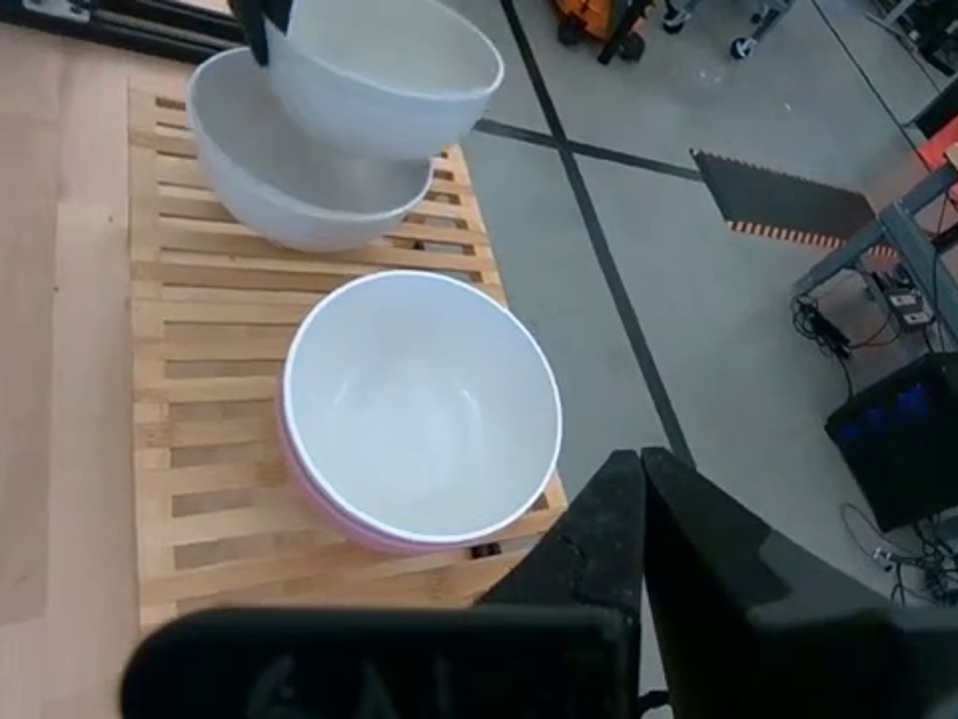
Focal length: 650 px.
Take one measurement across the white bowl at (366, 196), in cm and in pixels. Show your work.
Real size ≈ 13.7 cm
Opposite edges: (189, 101), (393, 226)
Size in the image = sqrt((393 - 189)^2 + (226 - 101)^2) = 239 px
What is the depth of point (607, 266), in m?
2.248
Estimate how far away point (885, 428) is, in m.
2.251
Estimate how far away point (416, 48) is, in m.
0.438
